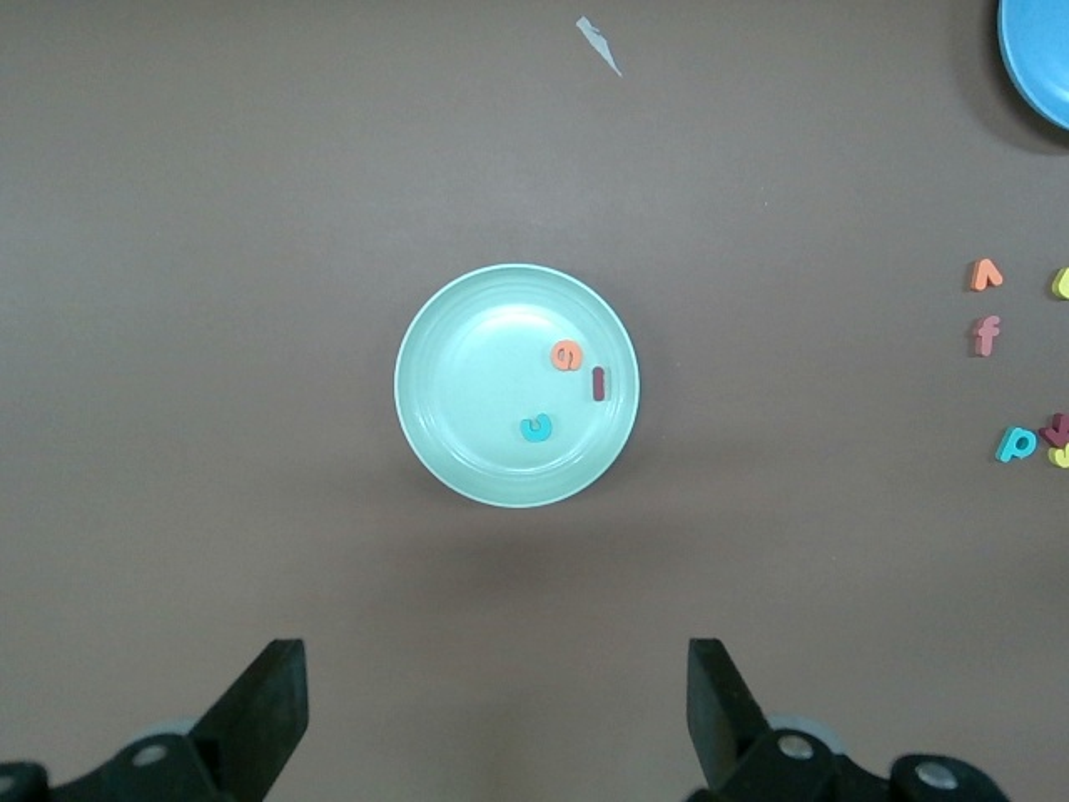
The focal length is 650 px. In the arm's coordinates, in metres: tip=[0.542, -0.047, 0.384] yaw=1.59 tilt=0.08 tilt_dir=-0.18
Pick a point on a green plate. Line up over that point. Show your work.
Green plate: at (503, 413)
Going straight down, the gripper lands at: (534, 407)
Error right in the picture ≈ -0.026 m
Error up in the picture ≈ -0.005 m
Picture right, in the arm's axes = (cos(yaw), sin(yaw)) = (cos(1.59), sin(1.59)) = (-0.019, 1.000)
Picture up, in the arm's axes = (-sin(yaw), cos(yaw)) = (-1.000, -0.019)
Move = error right · picture right + error up · picture up = -0.026 · (-0.019, 1.000) + (-0.005) · (-1.000, -0.019) = (0.005, -0.026) m
Target = tip + move = (0.542, -0.047) + (0.005, -0.026) = (0.547, -0.073) m
Distance to move = √(0.005² + (-0.026)²) = 0.026 m
Lined up to begin with (within 0.02 m)? 0.026 ≥ 0.02, so no
